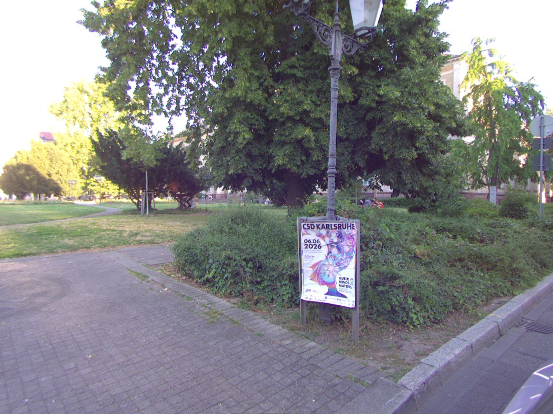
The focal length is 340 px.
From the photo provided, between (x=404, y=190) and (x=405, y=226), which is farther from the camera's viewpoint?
(x=404, y=190)

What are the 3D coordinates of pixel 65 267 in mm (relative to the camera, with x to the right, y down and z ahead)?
(-4175, 1147, 6701)

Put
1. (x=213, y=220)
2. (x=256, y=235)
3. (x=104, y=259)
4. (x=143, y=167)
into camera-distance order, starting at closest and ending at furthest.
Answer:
(x=256, y=235) → (x=213, y=220) → (x=104, y=259) → (x=143, y=167)

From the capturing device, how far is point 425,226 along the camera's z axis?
7.90 m

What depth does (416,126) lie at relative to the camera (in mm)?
9221

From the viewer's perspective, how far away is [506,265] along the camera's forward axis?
5834mm

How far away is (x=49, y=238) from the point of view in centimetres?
942

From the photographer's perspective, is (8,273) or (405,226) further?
(405,226)

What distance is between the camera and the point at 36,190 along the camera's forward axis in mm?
75060

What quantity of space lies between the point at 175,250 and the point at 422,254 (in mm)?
4285

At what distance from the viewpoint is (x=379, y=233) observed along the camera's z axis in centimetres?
621

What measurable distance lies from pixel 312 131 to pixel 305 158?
2.75 ft

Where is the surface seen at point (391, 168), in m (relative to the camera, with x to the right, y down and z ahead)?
(3.76, -1.22, 11.34)

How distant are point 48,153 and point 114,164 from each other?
72717 mm

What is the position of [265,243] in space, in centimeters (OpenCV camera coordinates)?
(-17, 56, 543)

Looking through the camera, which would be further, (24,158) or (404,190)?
(24,158)

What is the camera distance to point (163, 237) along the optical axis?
1008cm

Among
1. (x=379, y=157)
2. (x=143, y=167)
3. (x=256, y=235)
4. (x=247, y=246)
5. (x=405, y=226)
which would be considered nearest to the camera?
(x=247, y=246)

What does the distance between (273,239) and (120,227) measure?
8637mm

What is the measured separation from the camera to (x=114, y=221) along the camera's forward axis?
46.3ft

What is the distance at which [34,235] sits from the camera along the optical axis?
10.2 meters

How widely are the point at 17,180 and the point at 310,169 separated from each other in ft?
274

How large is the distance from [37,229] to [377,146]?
38.4ft
